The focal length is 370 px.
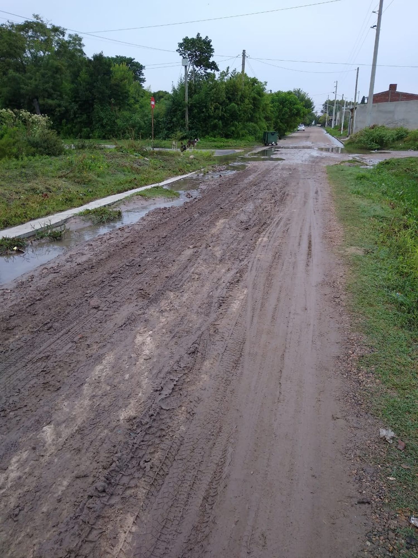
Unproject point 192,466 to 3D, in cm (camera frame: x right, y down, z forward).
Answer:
(-12, 136, 271)

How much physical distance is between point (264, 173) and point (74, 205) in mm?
9528

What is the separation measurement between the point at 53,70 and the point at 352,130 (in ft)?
123

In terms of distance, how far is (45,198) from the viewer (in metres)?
10.8

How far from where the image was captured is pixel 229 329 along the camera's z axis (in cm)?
445

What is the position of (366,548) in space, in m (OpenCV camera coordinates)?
(0.92, 1.57, 2.19)

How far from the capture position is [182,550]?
2184 mm

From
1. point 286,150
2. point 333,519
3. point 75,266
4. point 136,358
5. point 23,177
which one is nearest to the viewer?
point 333,519

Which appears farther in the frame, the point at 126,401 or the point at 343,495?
the point at 126,401

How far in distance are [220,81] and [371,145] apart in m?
17.2

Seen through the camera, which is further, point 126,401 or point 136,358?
point 136,358

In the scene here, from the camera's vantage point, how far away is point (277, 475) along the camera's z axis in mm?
2654

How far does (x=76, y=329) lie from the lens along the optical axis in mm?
4430

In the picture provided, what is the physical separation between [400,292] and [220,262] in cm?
279

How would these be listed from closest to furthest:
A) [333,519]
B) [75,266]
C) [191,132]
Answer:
[333,519], [75,266], [191,132]

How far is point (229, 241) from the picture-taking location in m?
7.55

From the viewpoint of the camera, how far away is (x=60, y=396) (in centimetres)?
336

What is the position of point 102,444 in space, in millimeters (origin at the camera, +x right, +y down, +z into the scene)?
(-815, 1264, 2875)

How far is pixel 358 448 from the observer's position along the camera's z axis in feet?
9.39

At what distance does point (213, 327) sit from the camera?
4484mm

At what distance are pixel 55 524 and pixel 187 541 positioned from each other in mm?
821

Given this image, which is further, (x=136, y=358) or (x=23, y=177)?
(x=23, y=177)

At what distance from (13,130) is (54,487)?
17.8m
